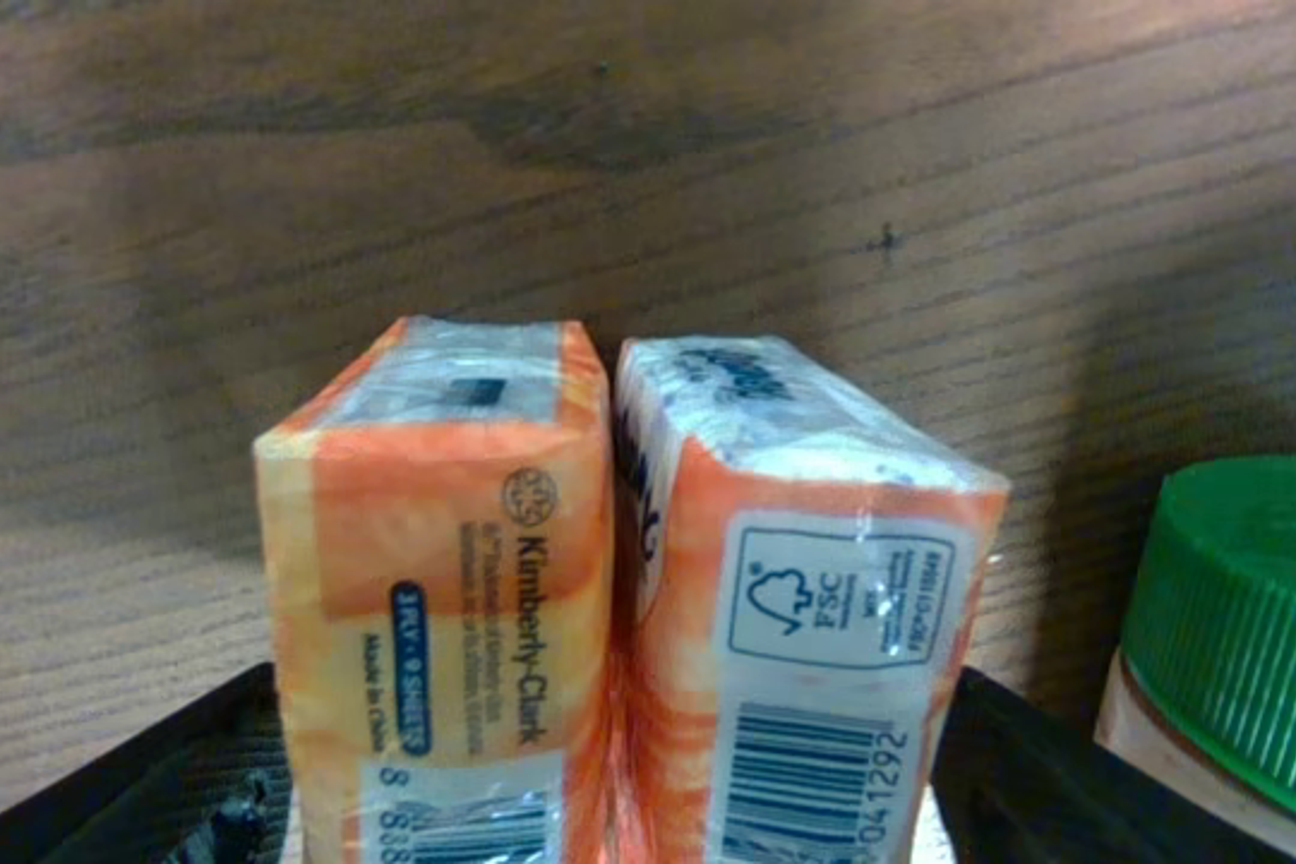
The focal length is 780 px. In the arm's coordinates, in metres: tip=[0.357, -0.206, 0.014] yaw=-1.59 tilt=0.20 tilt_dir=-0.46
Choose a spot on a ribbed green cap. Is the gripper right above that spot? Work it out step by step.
Ribbed green cap: pixel (1249, 613)
Spot straight below the gripper: (587, 613)
Offset right in the picture ≈ 0.070 m
Offset up in the picture ≈ 0.017 m
Picture right, in the arm's axes = (cos(yaw), sin(yaw)) = (cos(-1.59), sin(-1.59)) = (-0.019, -1.000)
Picture up, in the arm's axes = (-sin(yaw), cos(yaw)) = (1.000, -0.019)
Move = offset right × picture right + offset up × picture up = 0.070 × (-0.019, -1.000) + 0.017 × (1.000, -0.019) = (0.016, -0.070) m
New position = tip + move = (0.357, -0.206) + (0.016, -0.070) = (0.373, -0.276) m
Distance to move = √(0.016² + (-0.070)²) = 0.072 m
Lined up (within 0.02 m)? 0.072 ≥ 0.02, so no
